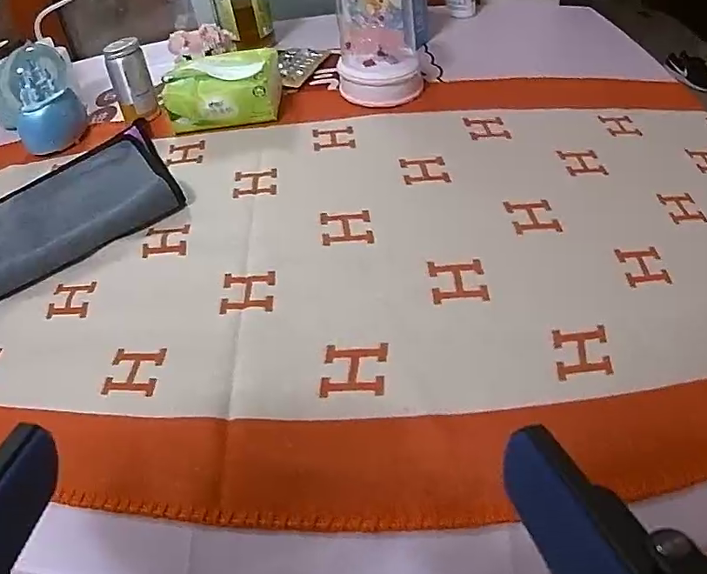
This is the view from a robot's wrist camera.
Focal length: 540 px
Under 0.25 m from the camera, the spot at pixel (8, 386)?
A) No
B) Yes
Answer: A) No
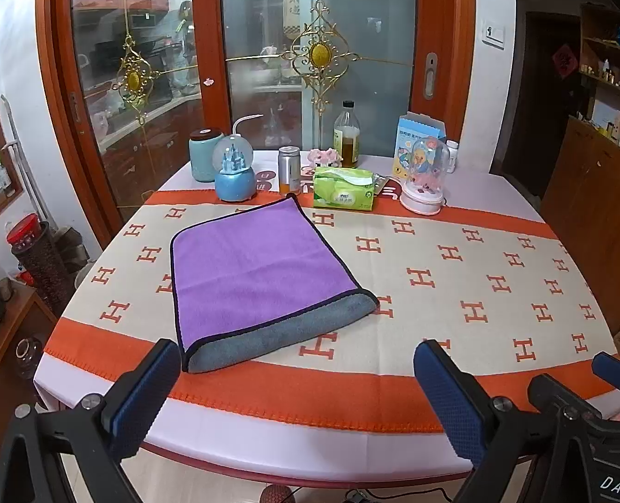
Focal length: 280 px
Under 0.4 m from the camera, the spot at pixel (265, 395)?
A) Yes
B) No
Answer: A) Yes
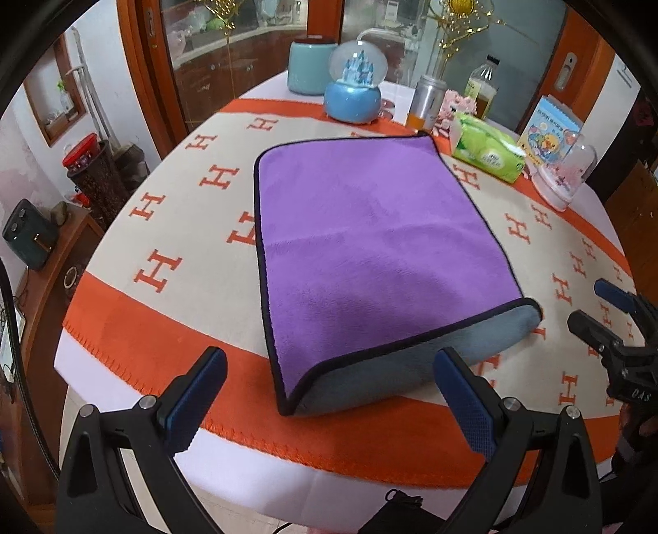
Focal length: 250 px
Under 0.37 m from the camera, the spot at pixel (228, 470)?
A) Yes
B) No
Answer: A) Yes
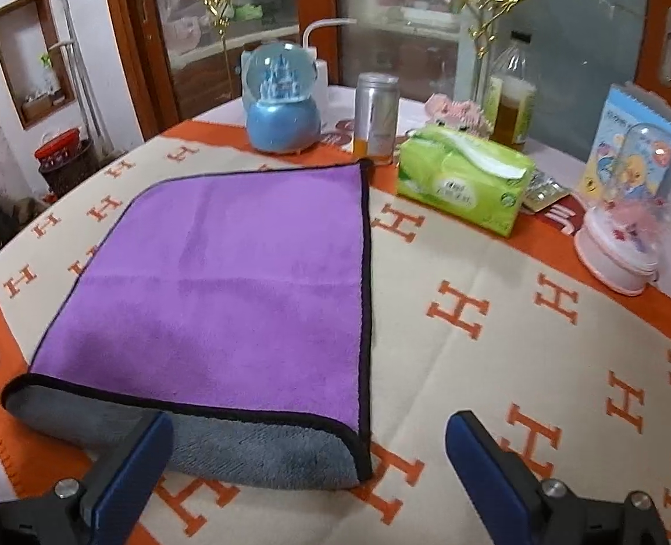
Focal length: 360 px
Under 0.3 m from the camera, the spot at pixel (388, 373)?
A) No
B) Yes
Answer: B) Yes
